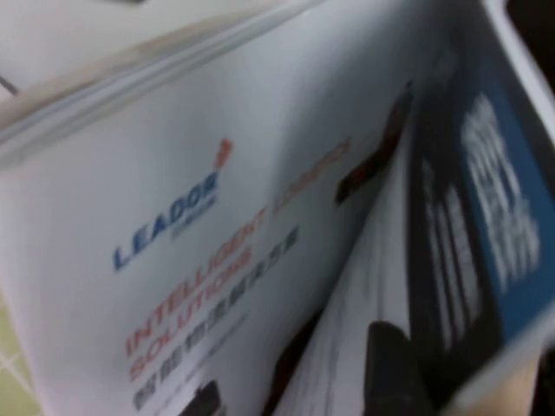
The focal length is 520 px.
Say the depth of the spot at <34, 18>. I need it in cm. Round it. 50 centimetres
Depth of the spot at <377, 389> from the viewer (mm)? 85 millimetres
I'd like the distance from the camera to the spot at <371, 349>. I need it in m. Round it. 0.10 metres
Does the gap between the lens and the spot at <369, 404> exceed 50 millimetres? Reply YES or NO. YES
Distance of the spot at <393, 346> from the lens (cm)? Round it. 10 centimetres
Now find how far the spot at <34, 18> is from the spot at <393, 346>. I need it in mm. 516 millimetres
